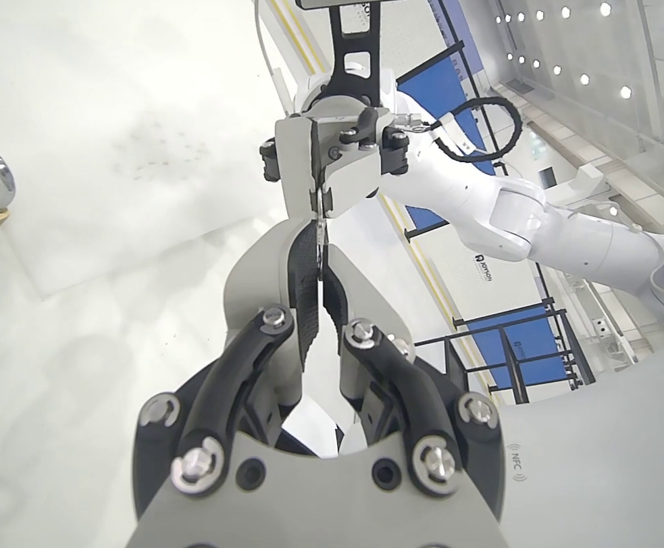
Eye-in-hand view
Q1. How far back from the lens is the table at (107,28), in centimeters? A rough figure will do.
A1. 27

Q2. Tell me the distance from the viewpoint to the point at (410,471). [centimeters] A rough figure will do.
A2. 6

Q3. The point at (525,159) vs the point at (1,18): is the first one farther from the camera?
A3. Yes.

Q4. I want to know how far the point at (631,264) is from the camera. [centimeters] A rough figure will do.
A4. 41

